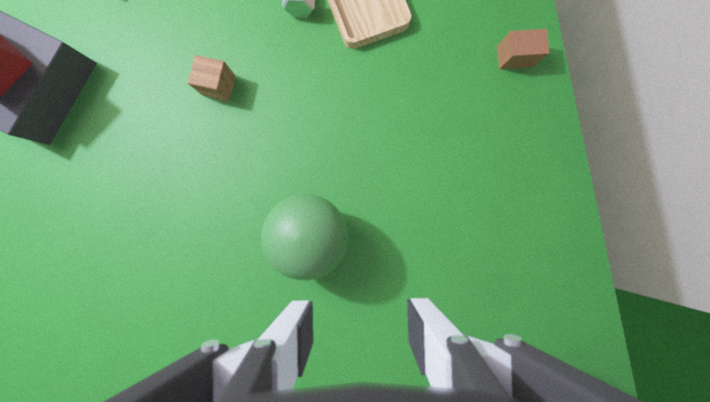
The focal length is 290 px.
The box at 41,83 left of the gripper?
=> yes
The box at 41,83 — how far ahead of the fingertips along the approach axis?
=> 9.6cm
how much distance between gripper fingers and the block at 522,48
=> 26.3cm
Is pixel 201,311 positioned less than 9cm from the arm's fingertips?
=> no
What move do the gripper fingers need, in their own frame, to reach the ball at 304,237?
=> 3.7cm left; 3.2cm up; 6.3cm forward
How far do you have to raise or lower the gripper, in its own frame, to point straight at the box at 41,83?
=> 15.2cm up
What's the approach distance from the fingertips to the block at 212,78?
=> 10.5cm
